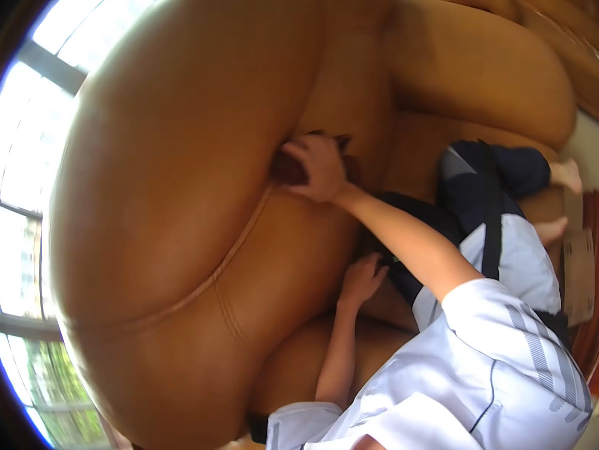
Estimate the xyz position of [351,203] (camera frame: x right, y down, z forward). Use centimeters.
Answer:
(7.6, -3.1, 33.2)

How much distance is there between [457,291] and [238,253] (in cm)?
28.6

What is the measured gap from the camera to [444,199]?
39.8cm

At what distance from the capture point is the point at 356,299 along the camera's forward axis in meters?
0.38

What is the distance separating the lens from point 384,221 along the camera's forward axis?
0.28m

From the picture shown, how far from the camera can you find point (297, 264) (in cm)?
38.2

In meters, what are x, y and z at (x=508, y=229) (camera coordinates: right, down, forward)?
(0.325, 0.006, 0.253)

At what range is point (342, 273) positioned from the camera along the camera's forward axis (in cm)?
43.5

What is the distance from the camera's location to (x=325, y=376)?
314 mm

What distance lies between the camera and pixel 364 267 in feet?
1.35

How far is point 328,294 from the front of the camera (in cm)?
41.9

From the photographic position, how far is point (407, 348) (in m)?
0.23

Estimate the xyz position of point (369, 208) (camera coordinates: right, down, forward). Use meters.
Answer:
(0.095, -0.023, 0.302)

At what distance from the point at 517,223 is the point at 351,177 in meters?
0.32
